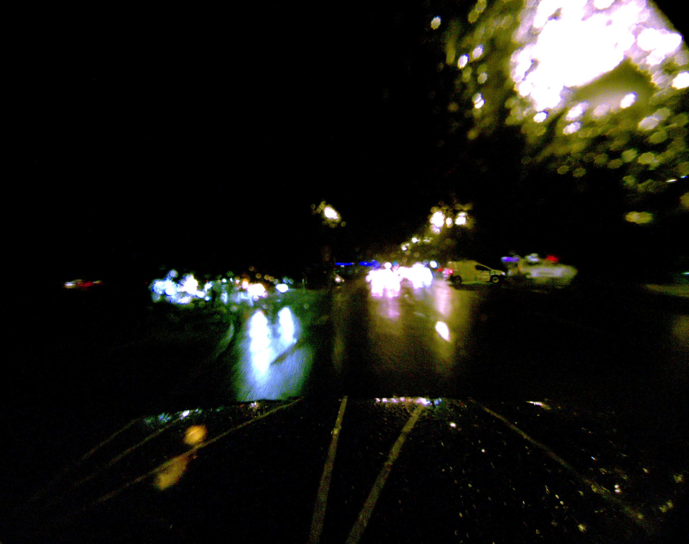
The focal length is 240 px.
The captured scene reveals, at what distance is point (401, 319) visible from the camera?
25.8 feet

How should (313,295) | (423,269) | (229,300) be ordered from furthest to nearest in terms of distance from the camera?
(423,269) > (229,300) > (313,295)

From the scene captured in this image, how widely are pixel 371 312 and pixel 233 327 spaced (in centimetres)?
490

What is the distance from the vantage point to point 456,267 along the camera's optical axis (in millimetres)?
19673

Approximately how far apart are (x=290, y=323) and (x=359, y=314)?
2564 mm

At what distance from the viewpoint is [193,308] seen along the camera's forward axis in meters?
12.4

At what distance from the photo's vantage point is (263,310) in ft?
38.4

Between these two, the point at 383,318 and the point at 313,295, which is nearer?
the point at 383,318

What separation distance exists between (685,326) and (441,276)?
14.4m

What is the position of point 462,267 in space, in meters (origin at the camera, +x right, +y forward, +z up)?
(9.42, 19.62, 0.59)

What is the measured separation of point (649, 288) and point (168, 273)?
316 ft

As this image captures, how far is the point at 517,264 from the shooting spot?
71.0 feet

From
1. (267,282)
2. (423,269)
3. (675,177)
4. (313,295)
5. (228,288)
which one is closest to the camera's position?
(675,177)

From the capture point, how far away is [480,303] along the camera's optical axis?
33.0 feet

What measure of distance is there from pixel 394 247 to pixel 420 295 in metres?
32.4

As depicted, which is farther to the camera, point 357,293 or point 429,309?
point 357,293

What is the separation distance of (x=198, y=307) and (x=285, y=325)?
7891 millimetres

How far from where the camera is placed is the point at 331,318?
28.8 feet

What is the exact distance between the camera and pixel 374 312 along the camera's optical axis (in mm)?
9347

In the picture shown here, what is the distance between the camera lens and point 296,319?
8763mm

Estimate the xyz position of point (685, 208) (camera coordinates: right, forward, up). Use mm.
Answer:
(10060, 7168, 1960)

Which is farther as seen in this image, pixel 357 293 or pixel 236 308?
pixel 357 293

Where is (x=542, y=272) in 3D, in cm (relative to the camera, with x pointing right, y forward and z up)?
(1721, 2112, 19)
